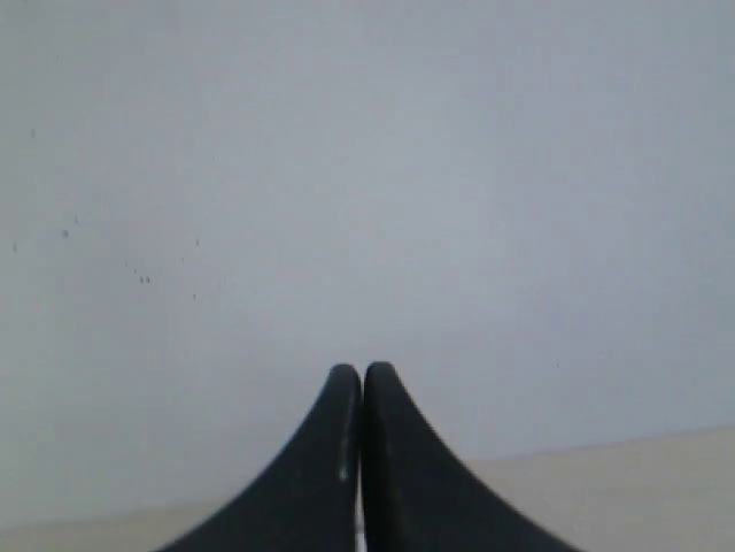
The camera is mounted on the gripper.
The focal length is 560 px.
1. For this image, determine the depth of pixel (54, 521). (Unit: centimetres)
75.9 centimeters.
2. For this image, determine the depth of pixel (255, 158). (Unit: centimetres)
63.2 centimeters.
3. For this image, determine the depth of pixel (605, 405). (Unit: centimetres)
63.7 centimeters.
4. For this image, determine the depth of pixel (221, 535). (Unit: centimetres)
6.2 centimeters.
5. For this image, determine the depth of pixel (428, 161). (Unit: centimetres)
61.2 centimeters.
